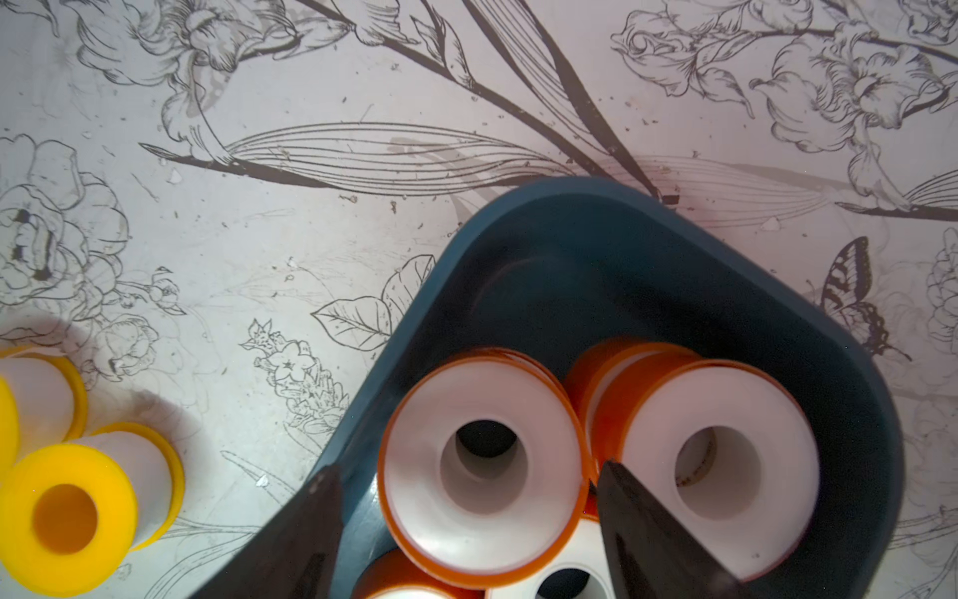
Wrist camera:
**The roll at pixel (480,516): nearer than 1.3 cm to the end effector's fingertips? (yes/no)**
No.

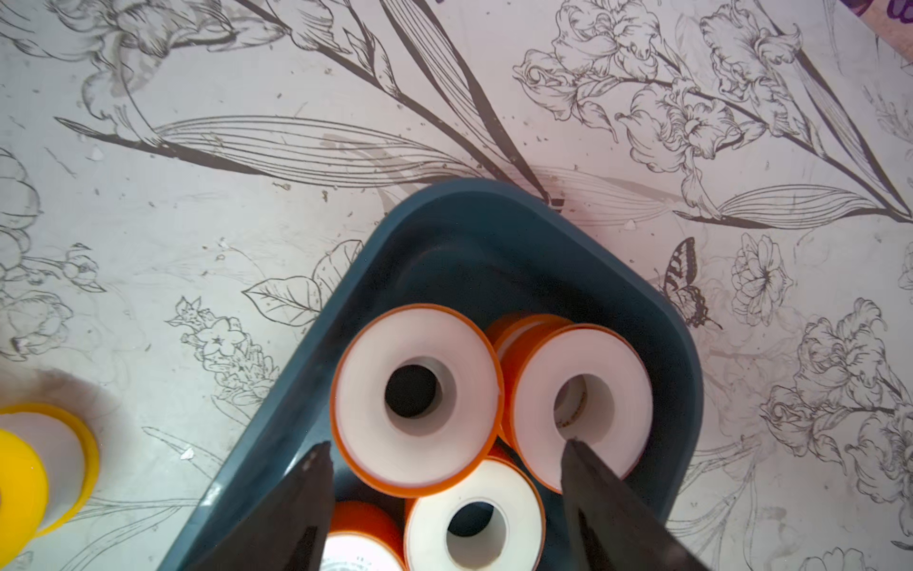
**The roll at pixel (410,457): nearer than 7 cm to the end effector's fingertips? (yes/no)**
Yes.

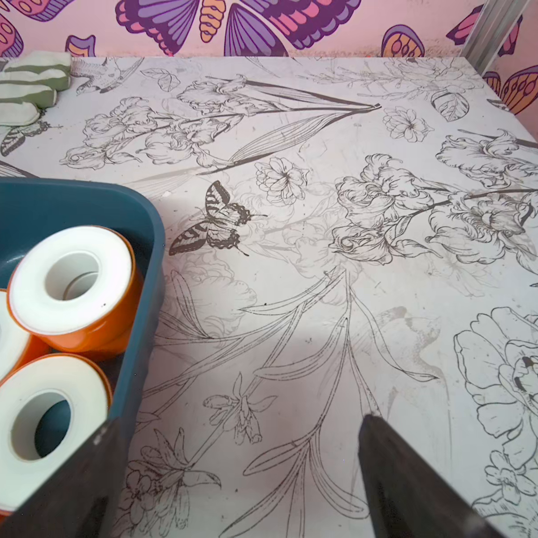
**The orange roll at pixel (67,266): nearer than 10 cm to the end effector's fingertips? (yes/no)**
No.

